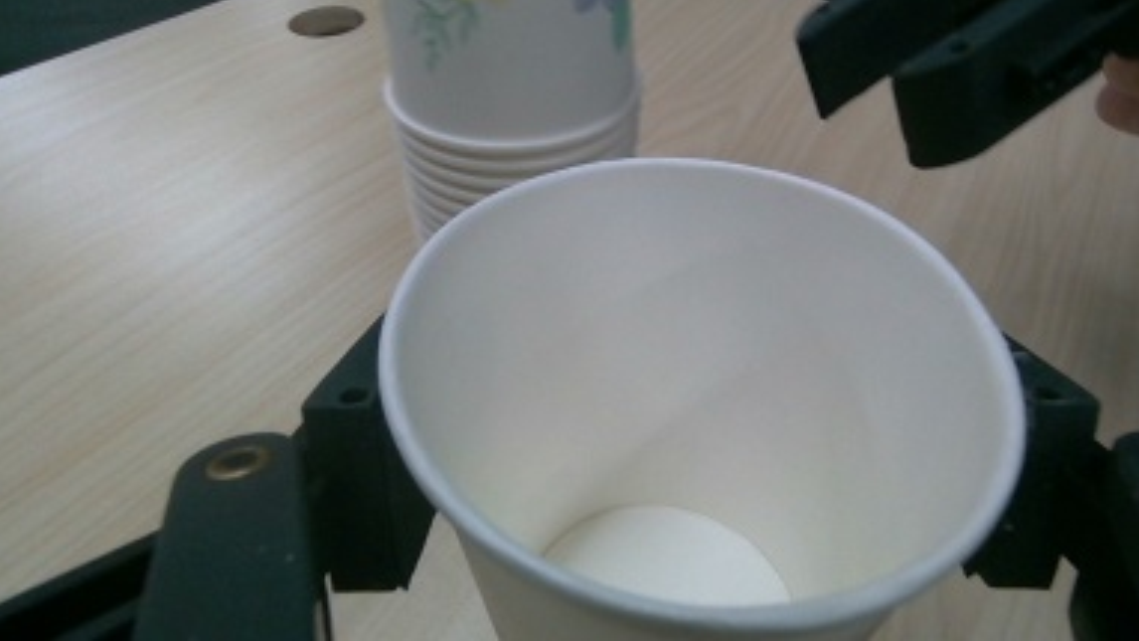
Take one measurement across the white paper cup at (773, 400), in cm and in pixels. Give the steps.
Physical span ≈ 6.2 cm
Edges: (386, 400), (1018, 400)
Apparent span = 1018 - 386 = 632 px
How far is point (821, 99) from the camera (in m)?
0.155
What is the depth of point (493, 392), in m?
0.090
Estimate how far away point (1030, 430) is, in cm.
6.6
